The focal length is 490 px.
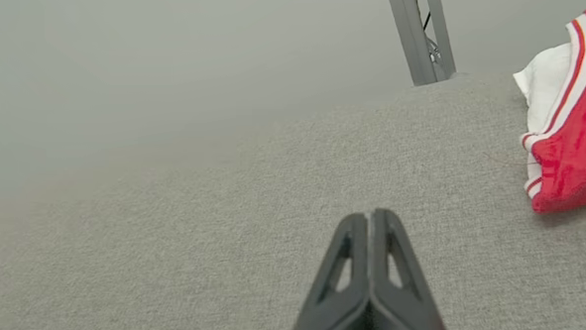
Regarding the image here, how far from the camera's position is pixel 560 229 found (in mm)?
215

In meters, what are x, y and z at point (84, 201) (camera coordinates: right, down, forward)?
(-0.191, 0.034, 0.485)

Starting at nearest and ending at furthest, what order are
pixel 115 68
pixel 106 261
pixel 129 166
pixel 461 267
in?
pixel 461 267
pixel 106 261
pixel 129 166
pixel 115 68

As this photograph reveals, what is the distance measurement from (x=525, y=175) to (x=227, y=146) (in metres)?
0.282

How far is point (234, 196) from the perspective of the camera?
370 millimetres

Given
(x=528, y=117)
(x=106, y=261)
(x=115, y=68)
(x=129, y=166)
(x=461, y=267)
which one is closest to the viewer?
(x=461, y=267)

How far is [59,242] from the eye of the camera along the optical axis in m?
0.431

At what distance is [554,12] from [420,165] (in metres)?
0.462

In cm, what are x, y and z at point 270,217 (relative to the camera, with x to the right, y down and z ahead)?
(-1.4, 3.4, 32.5)

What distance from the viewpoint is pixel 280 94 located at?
30.75 inches

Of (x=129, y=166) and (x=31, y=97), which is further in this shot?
(x=31, y=97)

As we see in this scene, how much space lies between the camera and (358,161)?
0.340 metres

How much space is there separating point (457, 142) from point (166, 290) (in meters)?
0.203

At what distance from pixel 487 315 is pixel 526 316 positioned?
0.61 inches

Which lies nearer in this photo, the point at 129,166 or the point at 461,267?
the point at 461,267

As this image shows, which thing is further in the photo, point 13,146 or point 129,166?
point 13,146

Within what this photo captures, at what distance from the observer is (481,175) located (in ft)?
0.887

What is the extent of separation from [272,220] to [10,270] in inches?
9.71

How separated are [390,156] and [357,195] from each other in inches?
1.72

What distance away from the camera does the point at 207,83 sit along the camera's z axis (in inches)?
31.50

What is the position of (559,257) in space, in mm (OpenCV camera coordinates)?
(118, 42, 205)

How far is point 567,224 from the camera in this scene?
0.707 feet

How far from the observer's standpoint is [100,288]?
0.343 metres
